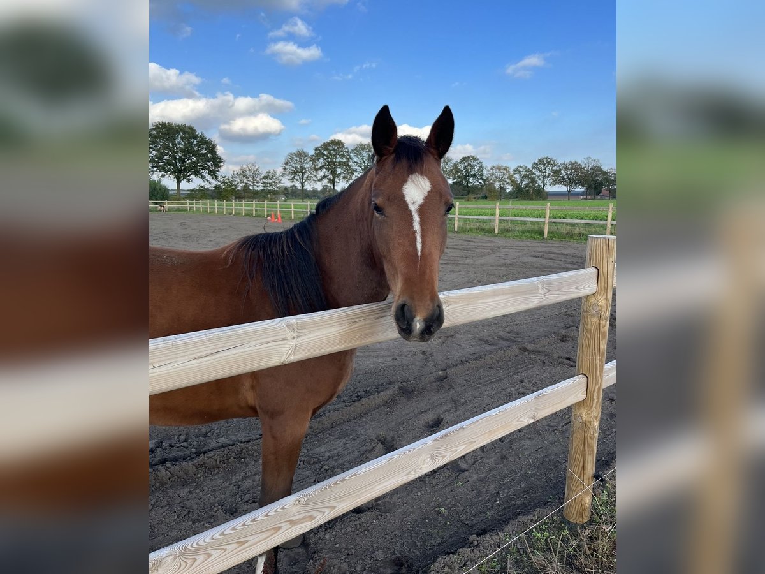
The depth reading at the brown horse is 1.94 meters.
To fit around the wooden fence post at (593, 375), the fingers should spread 0.10 meters.
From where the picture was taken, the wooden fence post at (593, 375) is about 2.10 meters away.
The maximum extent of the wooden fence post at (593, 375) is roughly 1.10 meters.
